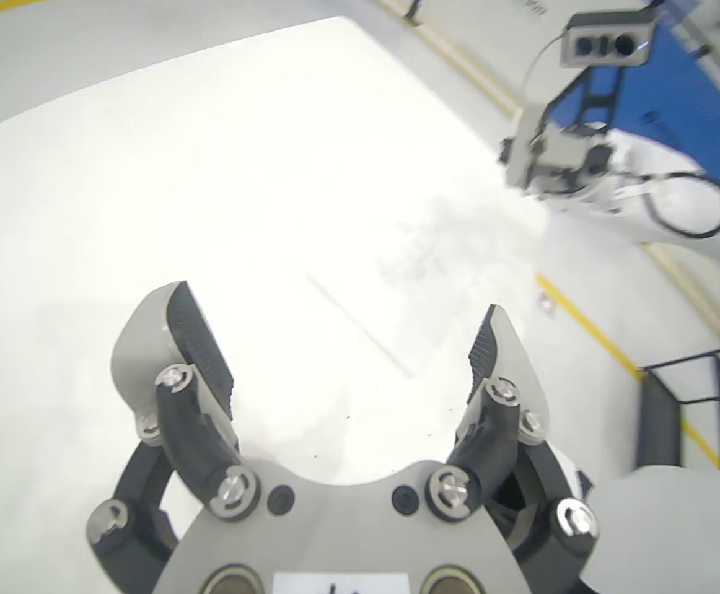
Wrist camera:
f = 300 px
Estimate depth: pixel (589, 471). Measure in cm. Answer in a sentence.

The distance between the camera and pixel (589, 471) comes out to 136 cm.

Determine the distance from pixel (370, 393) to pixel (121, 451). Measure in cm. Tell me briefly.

Going straight from pixel (370, 393) to pixel (121, 451) covers 20 cm.

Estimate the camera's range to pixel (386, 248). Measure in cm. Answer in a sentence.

Seen from the camera, pixel (386, 248) lies at a depth of 37 cm.

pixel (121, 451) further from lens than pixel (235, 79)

no

